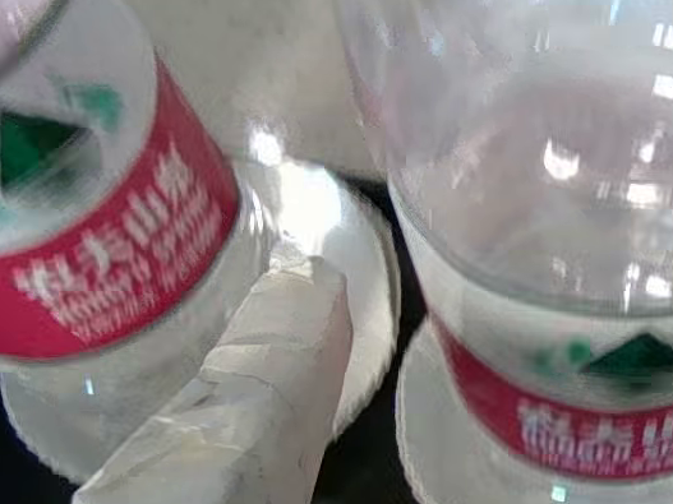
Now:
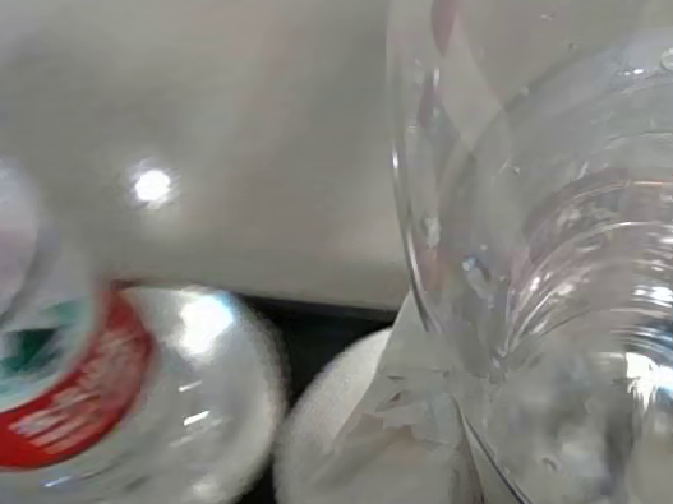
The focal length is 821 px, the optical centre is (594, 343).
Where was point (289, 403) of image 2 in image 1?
[410, 323]
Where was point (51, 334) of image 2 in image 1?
[69, 135]
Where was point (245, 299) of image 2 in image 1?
[363, 187]
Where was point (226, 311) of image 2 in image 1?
[338, 196]
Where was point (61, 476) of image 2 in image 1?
[93, 380]
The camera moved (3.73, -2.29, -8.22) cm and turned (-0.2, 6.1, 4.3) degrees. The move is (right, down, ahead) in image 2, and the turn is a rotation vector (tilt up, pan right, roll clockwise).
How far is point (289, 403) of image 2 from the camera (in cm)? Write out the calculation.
In image 1: (410, 323)
Lens distortion: small
Corrected for the turn = (410, 323) rotated by (0.2, -6.1, -4.3) degrees = (315, 337)
Disparity in y = 337 - 403 = -66 px
Pixels from centre = 337 - 343 = -6 px
Depth = (focal length * move down - pixels from centre * move ahead) / disparity = (821 * (-2.29) - (-6) * (-8.22)) / (-66) = (-1880.09 - 49.32) / (-66) = -1929.41 / (-66) = 29.2 cm
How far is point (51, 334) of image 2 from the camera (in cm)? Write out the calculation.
In image 1: (69, 135)
Lens distortion: small
Corrected for the turn = (69, 135) rotated by (0.2, -6.1, -4.3) degrees = (-80, 162)
Disparity in y = 162 - 334 = -172 px
Pixels from centre = 162 - 343 = -181 px
Depth = (focal length * move down - pixels from centre * move ahead) / disparity = (821 * (-2.29) - (-181) * (-8.22)) / (-172) = (-1880.09 - 1487.82) / (-172) = -3367.91 / (-172) = 19.6 cm
